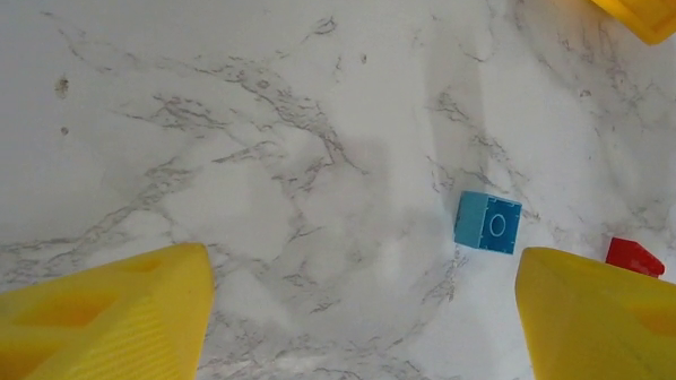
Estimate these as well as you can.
Operator: Suppose the loose red lego near column 633, row 256 were carried across to the other side of the gripper. Would the gripper then be to the right of it, as the camera sees it?
Robot: yes
Operator: Suppose a caption reads 'the loose blue lego near column 487, row 223 appears on the right side of the loose red lego near column 633, row 256'. Is the caption correct?
Robot: no
Operator: To get the loose blue lego near column 487, row 223 centred in the shot as soon as possible, should the camera turn left or right?
Robot: right
